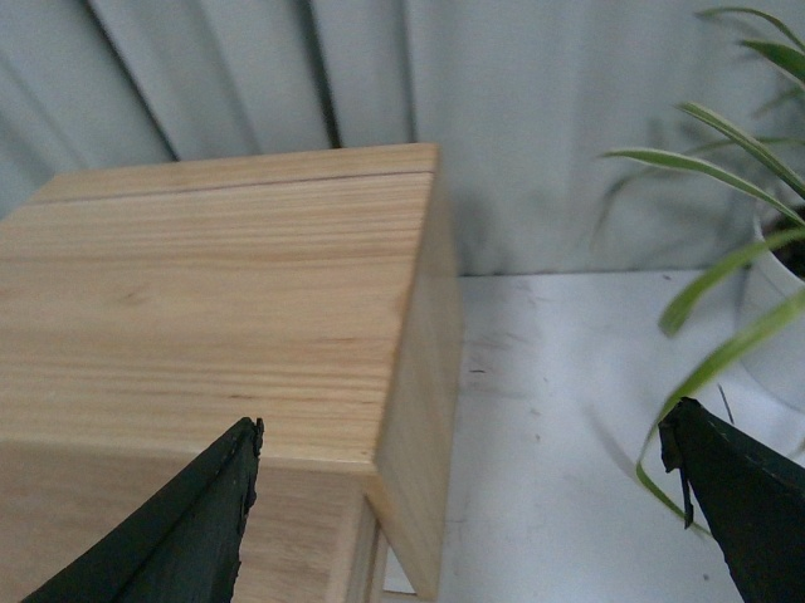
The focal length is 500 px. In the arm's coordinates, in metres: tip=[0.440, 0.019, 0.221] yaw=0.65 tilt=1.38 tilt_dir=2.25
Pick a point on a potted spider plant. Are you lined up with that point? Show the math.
Potted spider plant: at (770, 314)
Going straight down, the gripper lands at: (468, 589)
Gap right in the image ≈ 0.207 m
Gap up in the image ≈ 0.178 m
Image right, in the arm's axes = (cos(yaw), sin(yaw)) = (cos(0.65), sin(0.65)) = (0.796, 0.605)
Image up, in the arm's axes = (-sin(yaw), cos(yaw)) = (-0.605, 0.796)
Move = gap right × image right + gap up × image up = 0.207 × (0.796, 0.605) + 0.178 × (-0.605, 0.796) = (0.057, 0.267) m
Goal = tip + move = (0.440, 0.019) + (0.057, 0.267) = (0.497, 0.286) m
Length of the move = √(0.057² + 0.267²) = 0.273 m
Lined up (within 0.02 m)? 0.273 ≥ 0.02, so no
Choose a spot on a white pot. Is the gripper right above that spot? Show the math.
White pot: at (775, 363)
Going straight down, the gripper lands at: (468, 589)
Gap right in the image ≈ 0.257 m
Gap up in the image ≈ 0.212 m
Image right, in the arm's axes = (cos(yaw), sin(yaw)) = (cos(0.65), sin(0.65)) = (0.796, 0.605)
Image up, in the arm's axes = (-sin(yaw), cos(yaw)) = (-0.605, 0.796)
Move = gap right × image right + gap up × image up = 0.257 × (0.796, 0.605) + 0.212 × (-0.605, 0.796) = (0.076, 0.324) m
Goal = tip + move = (0.440, 0.019) + (0.076, 0.324) = (0.516, 0.343) m
Length of the move = √(0.076² + 0.324²) = 0.333 m
Lined up (within 0.02 m)? 0.333 ≥ 0.02, so no
